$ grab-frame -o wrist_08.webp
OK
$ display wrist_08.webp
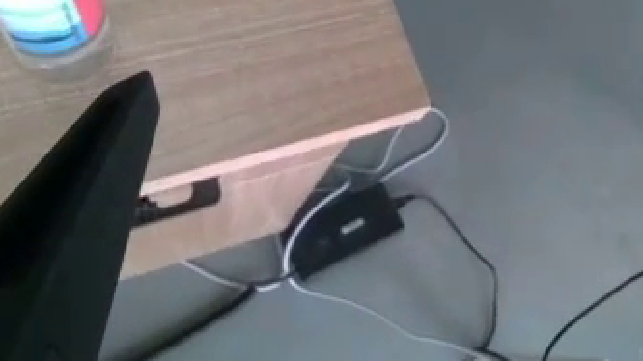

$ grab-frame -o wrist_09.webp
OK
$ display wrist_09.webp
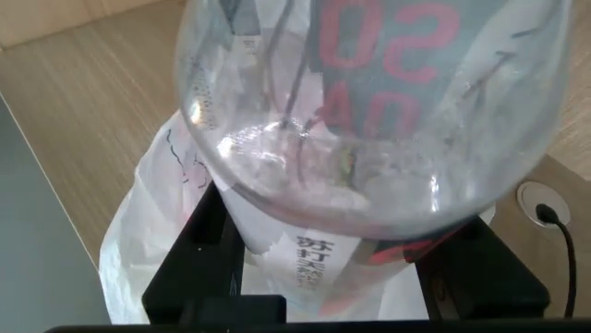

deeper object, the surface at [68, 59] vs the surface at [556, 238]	surface at [68, 59]
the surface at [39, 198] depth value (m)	0.26
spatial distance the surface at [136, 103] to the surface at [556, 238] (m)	0.45
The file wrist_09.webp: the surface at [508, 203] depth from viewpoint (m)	0.31
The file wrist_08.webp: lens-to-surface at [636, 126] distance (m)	1.32
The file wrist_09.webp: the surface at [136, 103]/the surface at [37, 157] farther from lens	surface at [136, 103]
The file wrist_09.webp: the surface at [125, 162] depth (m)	0.29
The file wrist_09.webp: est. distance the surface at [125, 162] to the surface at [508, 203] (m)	0.39
